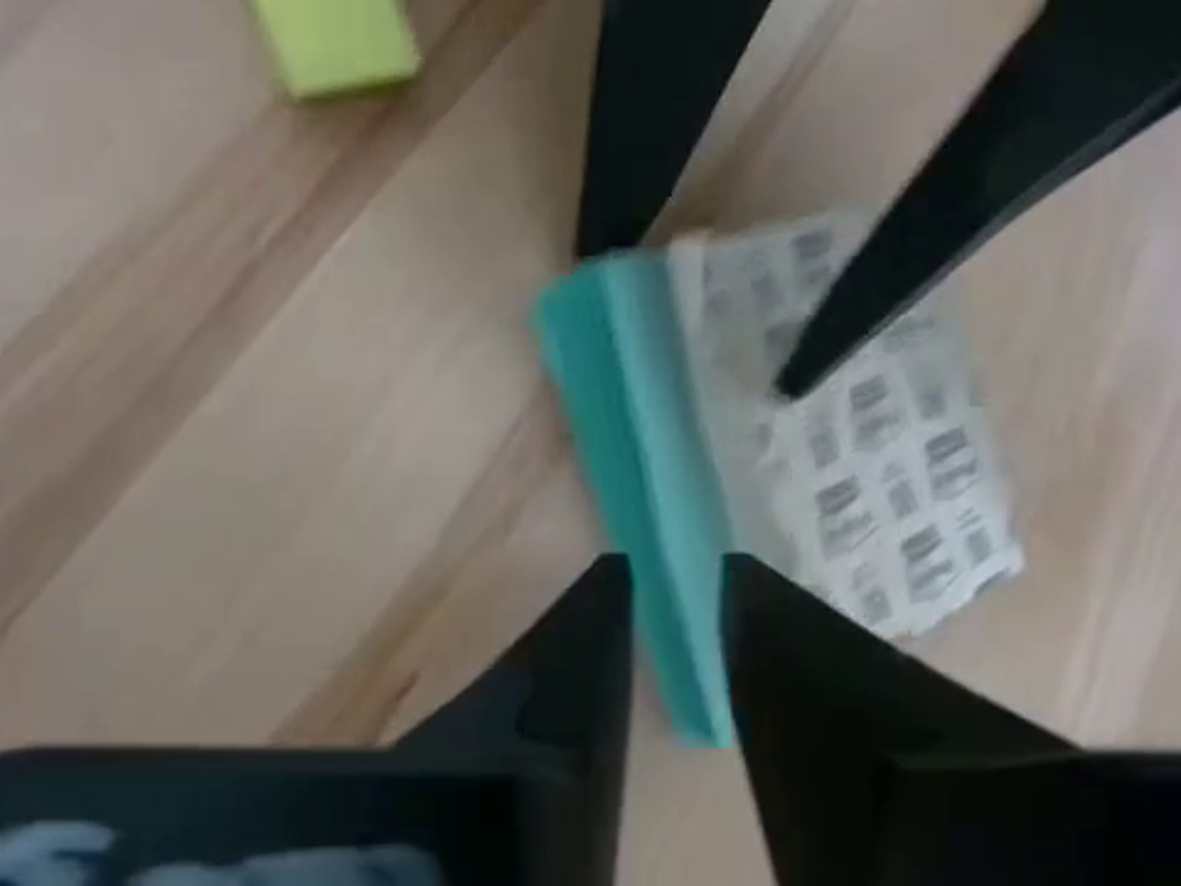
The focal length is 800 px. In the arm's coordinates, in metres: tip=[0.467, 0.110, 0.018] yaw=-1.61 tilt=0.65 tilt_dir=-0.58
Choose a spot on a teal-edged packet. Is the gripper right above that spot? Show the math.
Teal-edged packet: at (606, 321)
Where the gripper would land: (612, 586)
Offset right in the image: about -0.007 m
Offset up in the image: about 0.040 m
Image right, in the arm's axes = (cos(yaw), sin(yaw)) = (cos(-1.61), sin(-1.61)) = (-0.039, -0.999)
Image up, in the arm's axes = (-sin(yaw), cos(yaw)) = (0.999, -0.039)
Move = offset right * image right + offset up * image up = -0.007 * (-0.039, -0.999) + 0.040 * (0.999, -0.039) = (0.040, 0.005) m
Goal = tip + move = (0.467, 0.110) + (0.040, 0.005) = (0.507, 0.115) m
Distance to move = sqrt(0.040^2 + 0.005^2) = 0.040 m
Lined up (within 0.02 m)? 0.040 >= 0.02, so no
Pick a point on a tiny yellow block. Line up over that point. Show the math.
Tiny yellow block: at (343, 45)
Where the gripper would land: (612, 586)
Offset right in the image: about -0.048 m
Offset up in the image: about 0.077 m
Image right, in the arm's axes = (cos(yaw), sin(yaw)) = (cos(-1.61), sin(-1.61)) = (-0.039, -0.999)
Image up, in the arm's axes = (-sin(yaw), cos(yaw)) = (0.999, -0.039)
Move = offset right * image right + offset up * image up = -0.048 * (-0.039, -0.999) + 0.077 * (0.999, -0.039) = (0.079, 0.045) m
Goal = tip + move = (0.467, 0.110) + (0.079, 0.045) = (0.546, 0.155) m
Distance to move = sqrt(0.079^2 + 0.045^2) = 0.091 m
Lined up already (within 0.02 m)? 0.091 >= 0.02, so no
